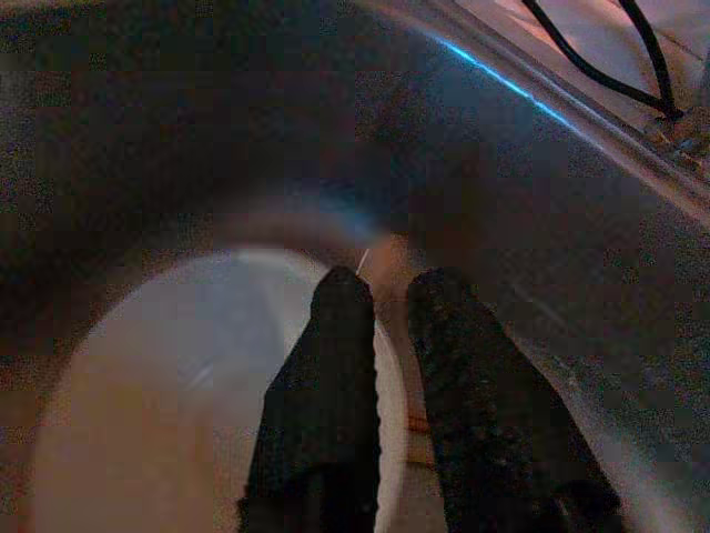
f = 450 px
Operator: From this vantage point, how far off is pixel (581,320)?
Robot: Roughly 30.5 centimeters.
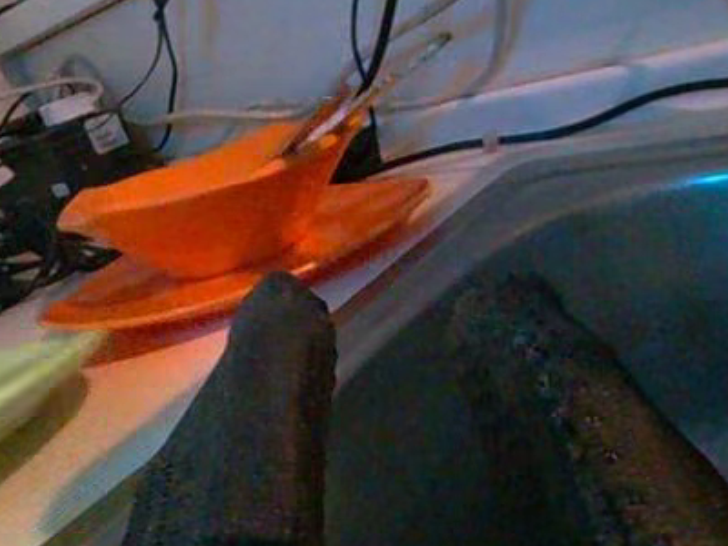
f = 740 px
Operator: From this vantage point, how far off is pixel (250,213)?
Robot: Roughly 36.7 centimeters.
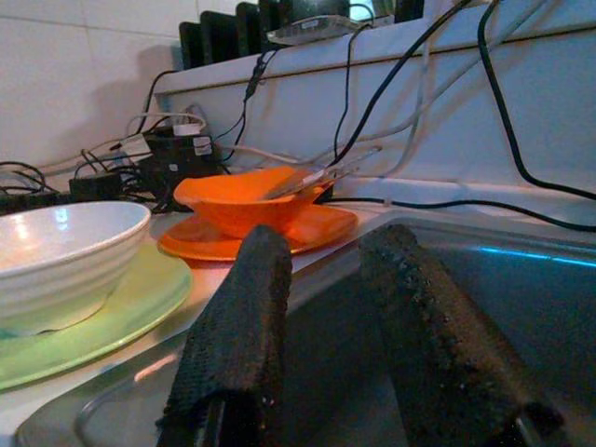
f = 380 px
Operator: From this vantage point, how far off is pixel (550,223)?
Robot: Roughly 39.8 centimeters.
